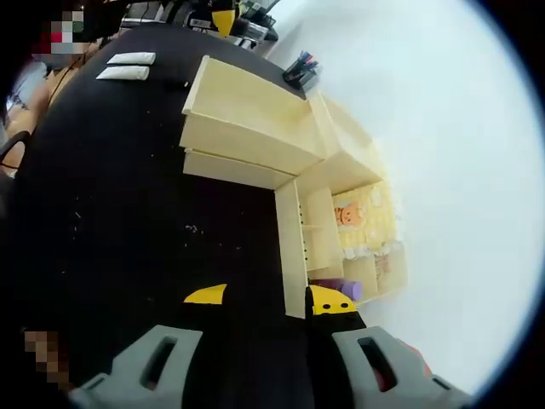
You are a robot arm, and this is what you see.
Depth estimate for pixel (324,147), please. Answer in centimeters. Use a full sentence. In this image, the depth of pixel (324,147) is roughly 23.7 cm.
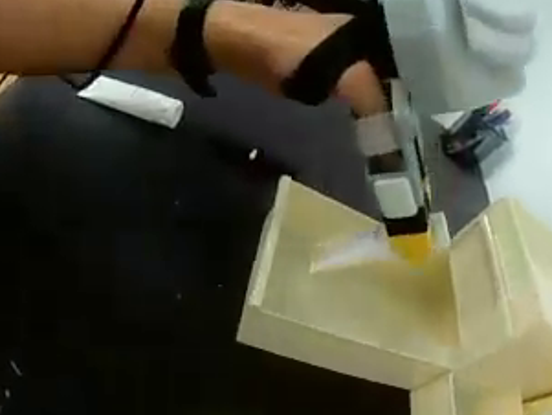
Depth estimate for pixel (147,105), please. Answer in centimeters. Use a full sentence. In this image, the depth of pixel (147,105) is roughly 36.4 cm.
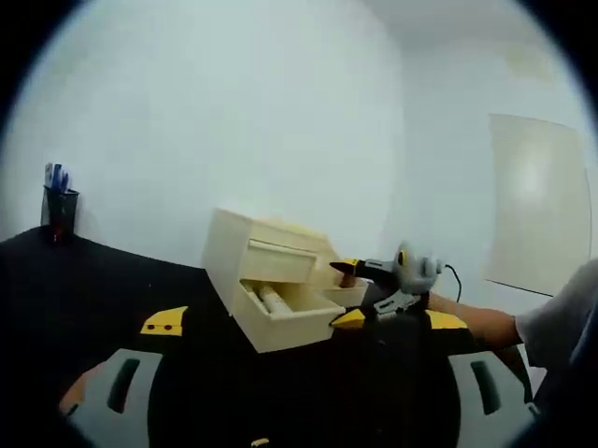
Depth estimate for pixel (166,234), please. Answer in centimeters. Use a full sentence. In this image, the depth of pixel (166,234) is roughly 35.5 cm.
